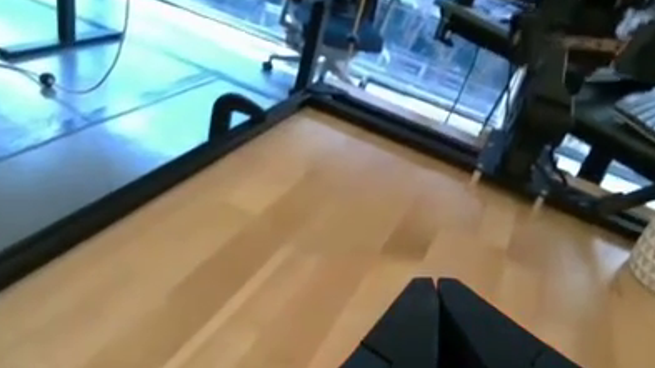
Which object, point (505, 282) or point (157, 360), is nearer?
point (157, 360)

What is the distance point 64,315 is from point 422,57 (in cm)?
320.5

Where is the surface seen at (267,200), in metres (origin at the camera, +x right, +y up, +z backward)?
(-0.070, -0.021, -0.657)

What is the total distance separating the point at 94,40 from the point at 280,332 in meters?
3.138

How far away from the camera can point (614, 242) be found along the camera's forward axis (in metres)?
0.781

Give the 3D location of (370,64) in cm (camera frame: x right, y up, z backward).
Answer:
(29.0, 77.5, -354.7)

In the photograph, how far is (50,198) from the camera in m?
1.969

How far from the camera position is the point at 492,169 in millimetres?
843

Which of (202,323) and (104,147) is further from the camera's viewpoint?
(104,147)

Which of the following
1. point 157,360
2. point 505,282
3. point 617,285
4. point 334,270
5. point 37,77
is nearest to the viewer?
point 157,360

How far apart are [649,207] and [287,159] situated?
621 mm

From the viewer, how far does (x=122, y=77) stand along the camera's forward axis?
2923mm

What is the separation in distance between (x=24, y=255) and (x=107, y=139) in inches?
80.30

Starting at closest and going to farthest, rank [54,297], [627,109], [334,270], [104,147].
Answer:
[54,297] → [334,270] → [627,109] → [104,147]

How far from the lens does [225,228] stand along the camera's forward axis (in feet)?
1.931

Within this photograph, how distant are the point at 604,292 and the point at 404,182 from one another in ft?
1.013

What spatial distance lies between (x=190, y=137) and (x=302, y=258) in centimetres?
210.7

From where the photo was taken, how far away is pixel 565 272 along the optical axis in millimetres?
675

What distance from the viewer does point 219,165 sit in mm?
700

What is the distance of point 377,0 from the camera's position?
3.010 m

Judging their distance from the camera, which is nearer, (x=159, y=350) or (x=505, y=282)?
(x=159, y=350)

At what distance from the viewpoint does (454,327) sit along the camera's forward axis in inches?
3.18

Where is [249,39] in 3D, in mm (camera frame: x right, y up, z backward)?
(-524, 990, -3843)
